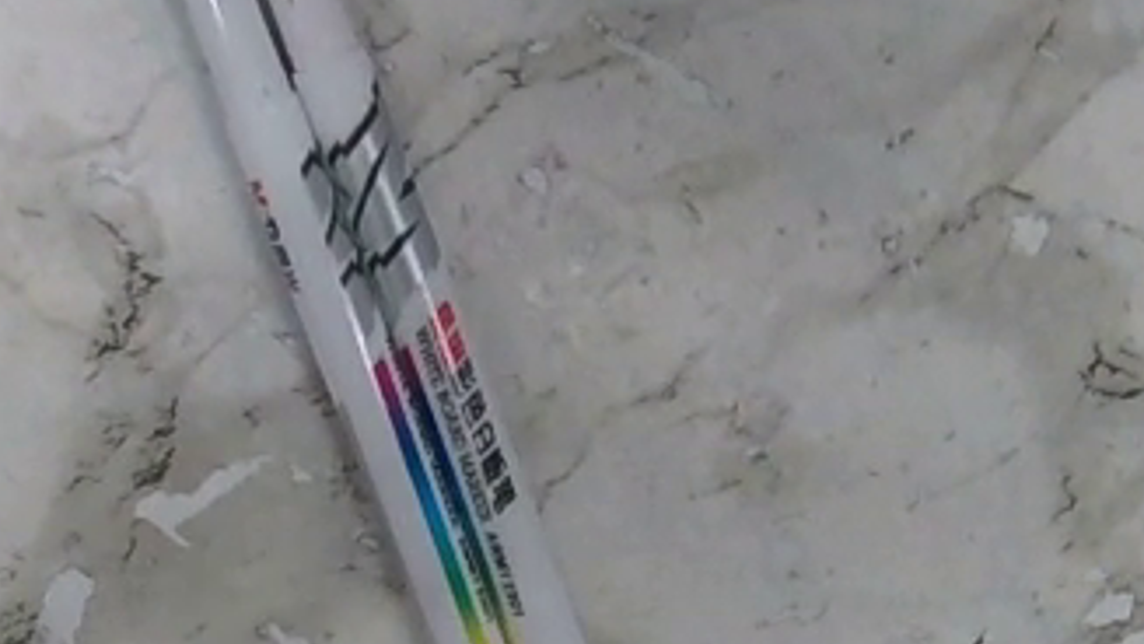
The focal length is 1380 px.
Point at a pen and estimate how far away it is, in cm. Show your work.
Pixel: (397, 243)
Endpoints: (357, 268), (435, 239)
Apparent span = √((435 - 357)² + (268 - 239)²) = 83 px
True span ≈ 1.1 cm
Distance = focal length × true span / apparent span = 1380 × 1.1 / 83 = 18.3 cm
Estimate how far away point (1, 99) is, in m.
0.170
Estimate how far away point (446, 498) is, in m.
0.188
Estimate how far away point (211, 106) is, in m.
0.176
